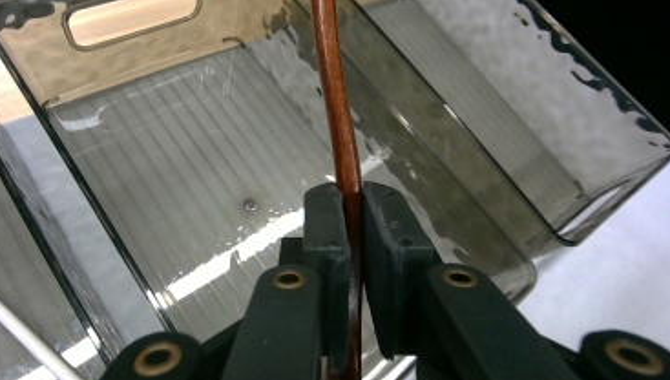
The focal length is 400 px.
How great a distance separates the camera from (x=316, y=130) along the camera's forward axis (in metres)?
0.291

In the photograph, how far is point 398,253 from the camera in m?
0.076

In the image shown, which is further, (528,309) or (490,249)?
(528,309)

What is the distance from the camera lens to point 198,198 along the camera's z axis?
0.244m

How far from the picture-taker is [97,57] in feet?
0.789

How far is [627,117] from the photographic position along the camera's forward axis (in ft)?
0.978

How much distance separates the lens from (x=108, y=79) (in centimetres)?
25.6

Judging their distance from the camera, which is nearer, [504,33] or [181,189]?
[181,189]

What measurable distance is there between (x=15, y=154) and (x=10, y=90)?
4.8 cm

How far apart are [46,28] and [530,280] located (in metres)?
0.285

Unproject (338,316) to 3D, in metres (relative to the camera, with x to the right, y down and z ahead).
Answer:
(0.001, 0.025, 0.079)

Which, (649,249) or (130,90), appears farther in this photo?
(649,249)

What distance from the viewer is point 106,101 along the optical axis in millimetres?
254

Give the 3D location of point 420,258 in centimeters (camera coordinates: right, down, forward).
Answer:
(1.6, 1.3, 7.6)

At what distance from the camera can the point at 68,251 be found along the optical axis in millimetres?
208

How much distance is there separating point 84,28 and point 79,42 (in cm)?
1.0

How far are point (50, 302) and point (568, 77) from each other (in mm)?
381
